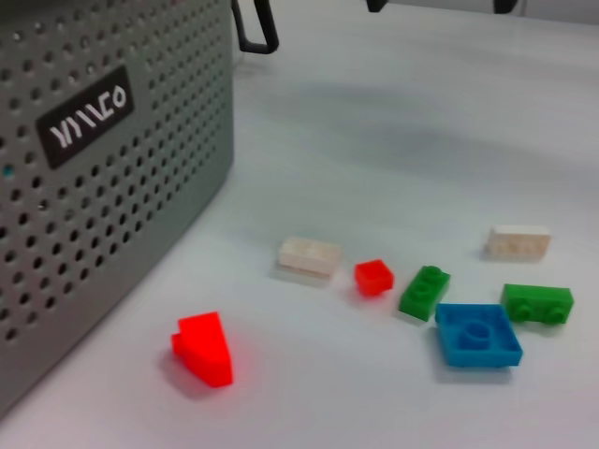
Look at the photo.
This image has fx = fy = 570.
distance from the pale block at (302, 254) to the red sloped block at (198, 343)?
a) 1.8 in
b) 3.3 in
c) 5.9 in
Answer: b) 3.3 in
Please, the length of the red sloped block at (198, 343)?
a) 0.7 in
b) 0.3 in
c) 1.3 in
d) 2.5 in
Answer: c) 1.3 in
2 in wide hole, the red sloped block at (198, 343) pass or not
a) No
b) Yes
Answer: b) Yes
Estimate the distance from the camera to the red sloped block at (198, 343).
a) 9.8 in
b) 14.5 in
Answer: a) 9.8 in
